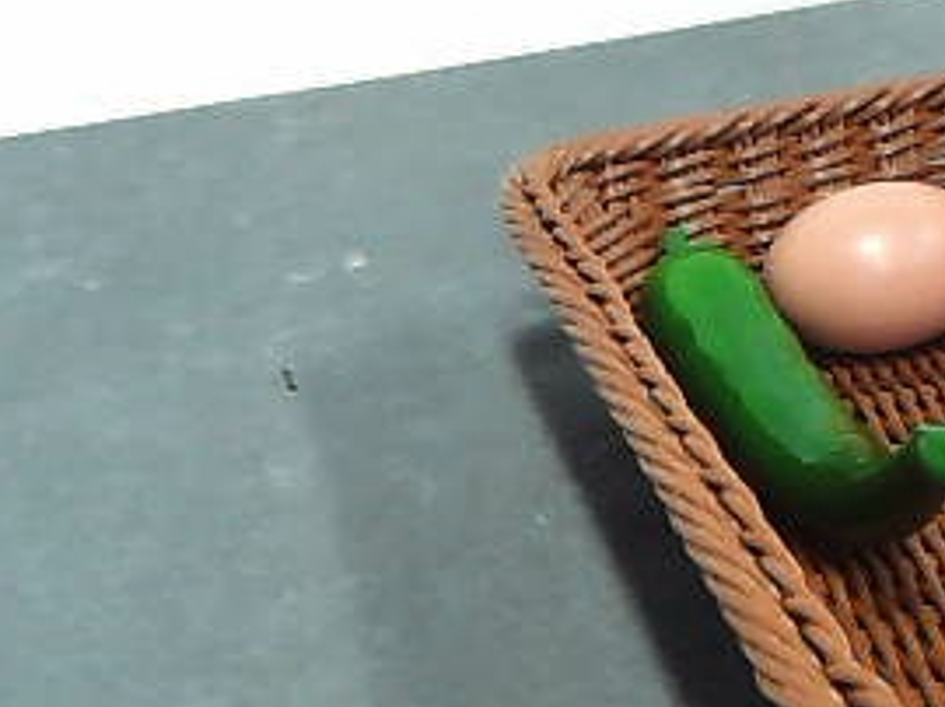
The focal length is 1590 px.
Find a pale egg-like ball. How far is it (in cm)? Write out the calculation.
Location: (883, 264)
Edge pixels: (878, 183), (878, 351)
Span in pixels = 351 - 183 = 168 px
True span ≈ 4.4 cm
Depth = focal length * true span / span in pixels = 1590 * 4.4 / 168 = 41.6 cm
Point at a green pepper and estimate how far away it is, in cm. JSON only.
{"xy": [775, 411], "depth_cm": 35.8}
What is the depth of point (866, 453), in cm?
34.0
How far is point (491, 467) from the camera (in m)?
0.43
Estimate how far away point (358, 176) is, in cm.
62.8
